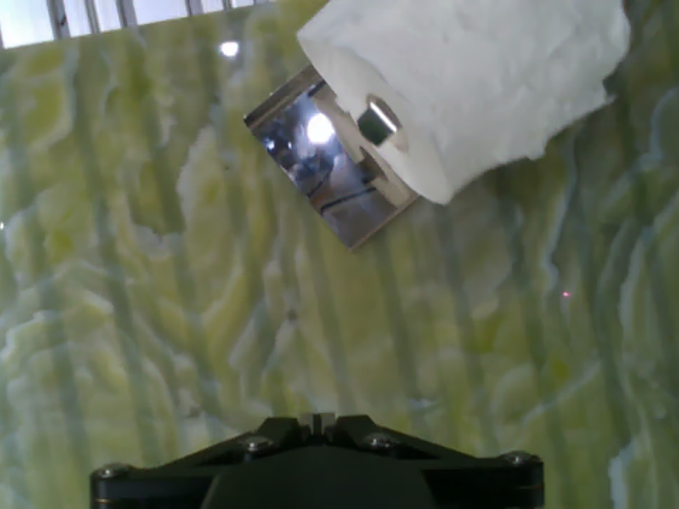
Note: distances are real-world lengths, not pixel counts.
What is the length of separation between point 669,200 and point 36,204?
0.382 m

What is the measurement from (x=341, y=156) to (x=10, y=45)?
8.23 inches

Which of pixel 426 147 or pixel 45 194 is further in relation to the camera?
pixel 45 194

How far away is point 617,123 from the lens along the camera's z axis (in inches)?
15.47

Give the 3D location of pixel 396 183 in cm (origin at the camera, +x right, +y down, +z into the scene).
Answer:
(3.4, -4.3, 38.3)

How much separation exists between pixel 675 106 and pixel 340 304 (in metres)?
0.238

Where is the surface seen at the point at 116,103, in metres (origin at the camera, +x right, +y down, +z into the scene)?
(-0.134, -0.090, 0.382)

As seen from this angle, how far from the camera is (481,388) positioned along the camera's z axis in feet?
1.275

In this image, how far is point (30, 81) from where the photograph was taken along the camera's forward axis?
38.0cm

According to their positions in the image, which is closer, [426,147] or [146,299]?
[426,147]

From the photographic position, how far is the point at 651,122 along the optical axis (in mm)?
394

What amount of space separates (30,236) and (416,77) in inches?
9.87

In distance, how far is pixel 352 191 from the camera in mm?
382

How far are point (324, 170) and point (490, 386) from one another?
6.47 inches

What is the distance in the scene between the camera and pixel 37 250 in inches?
14.95

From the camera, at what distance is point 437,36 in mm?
273

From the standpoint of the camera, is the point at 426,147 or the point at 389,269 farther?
the point at 389,269

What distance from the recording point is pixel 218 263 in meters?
0.384

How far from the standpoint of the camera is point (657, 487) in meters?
0.392

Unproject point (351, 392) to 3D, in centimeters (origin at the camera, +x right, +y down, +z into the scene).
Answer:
(0.7, 8.3, 38.6)

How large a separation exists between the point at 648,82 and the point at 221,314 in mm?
296
